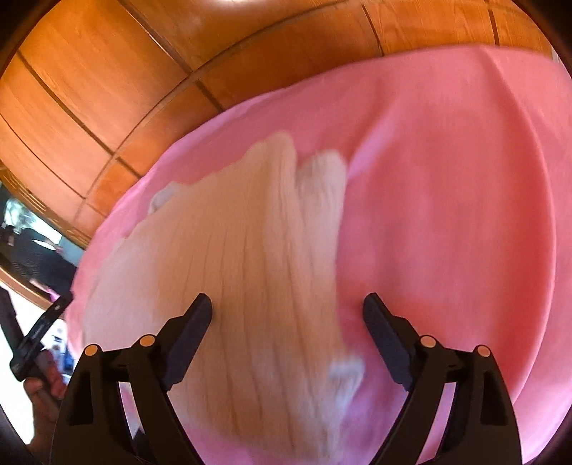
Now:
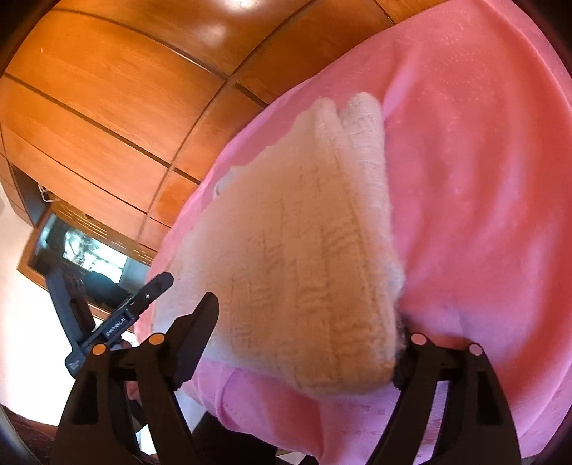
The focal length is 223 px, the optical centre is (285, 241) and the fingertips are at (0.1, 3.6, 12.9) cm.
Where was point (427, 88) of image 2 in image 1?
[403, 156]
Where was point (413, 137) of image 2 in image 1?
[375, 214]
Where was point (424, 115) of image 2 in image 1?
[393, 187]
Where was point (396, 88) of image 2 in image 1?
[368, 145]
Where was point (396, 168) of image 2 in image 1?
[348, 257]
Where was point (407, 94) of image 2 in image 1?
[378, 158]
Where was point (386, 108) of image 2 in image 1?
[352, 168]
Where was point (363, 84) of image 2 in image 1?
[331, 126]
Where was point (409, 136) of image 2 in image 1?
[371, 213]
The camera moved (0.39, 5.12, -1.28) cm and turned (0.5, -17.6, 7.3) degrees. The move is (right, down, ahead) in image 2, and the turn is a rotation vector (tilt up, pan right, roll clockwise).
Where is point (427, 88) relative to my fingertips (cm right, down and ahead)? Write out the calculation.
In image 1: (403, 156)
Lens distortion: too large to triangulate
Depth: about 13.0 cm
Right of the camera: about 12.5 cm
Down from the camera: about -13.5 cm
Offset = (right, down, depth) - fingertips = (12.5, -13.5, 13.0) - (0.1, 3.6, 12.9) = (12.4, -17.1, 0.1) cm
If I closed now, would that point be between the fingertips? no
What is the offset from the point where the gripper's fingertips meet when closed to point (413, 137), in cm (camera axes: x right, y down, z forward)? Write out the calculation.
In image 1: (375, 214)
Lens distortion: too large to triangulate
Depth: about 13.3 cm
Right of the camera: about 9.5 cm
Down from the camera: about -7.8 cm
Offset = (right, down, depth) - fingertips = (9.5, -7.8, 13.3) - (0.1, 3.6, 12.9) = (9.4, -11.4, 0.4) cm
If I closed now, would that point be between the fingertips? no
